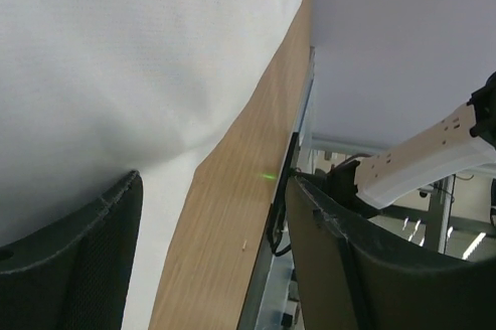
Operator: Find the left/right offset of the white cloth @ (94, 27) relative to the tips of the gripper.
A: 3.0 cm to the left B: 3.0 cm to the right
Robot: A
